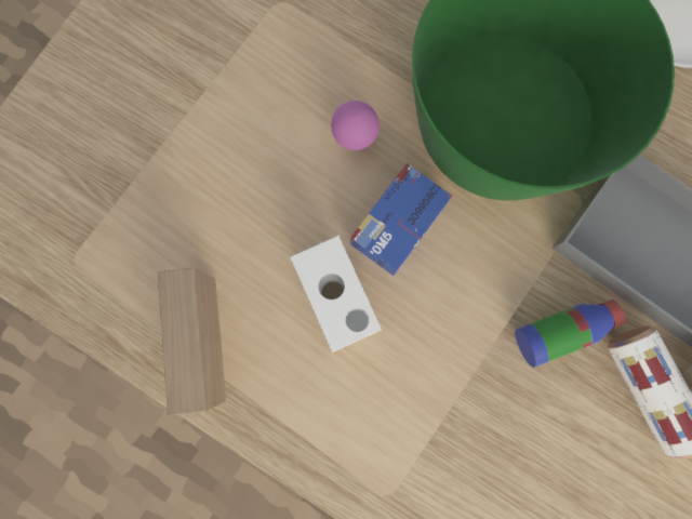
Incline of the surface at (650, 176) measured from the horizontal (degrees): 88
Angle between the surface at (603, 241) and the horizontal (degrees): 0
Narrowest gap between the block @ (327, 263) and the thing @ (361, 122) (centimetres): 11
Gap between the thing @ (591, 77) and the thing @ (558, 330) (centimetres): 13
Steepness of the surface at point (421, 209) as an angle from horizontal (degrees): 0
